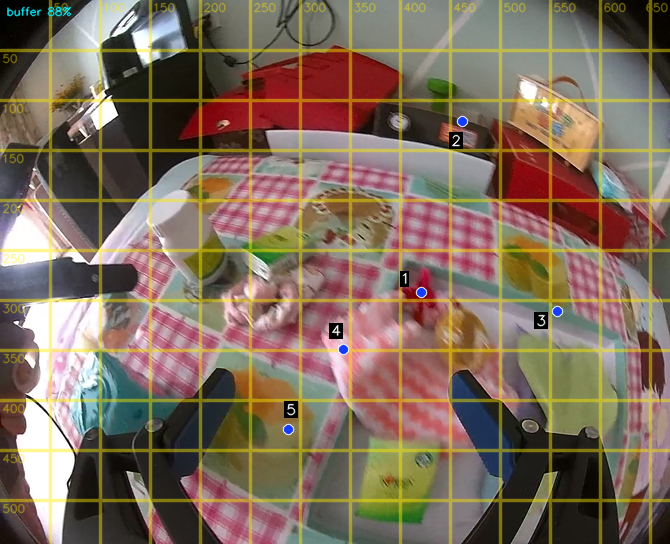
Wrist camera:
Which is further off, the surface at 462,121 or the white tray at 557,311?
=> surface at 462,121
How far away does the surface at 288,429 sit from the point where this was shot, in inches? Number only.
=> 7
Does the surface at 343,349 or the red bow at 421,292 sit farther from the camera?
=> red bow at 421,292
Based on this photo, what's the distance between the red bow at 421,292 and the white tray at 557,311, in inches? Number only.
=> 6
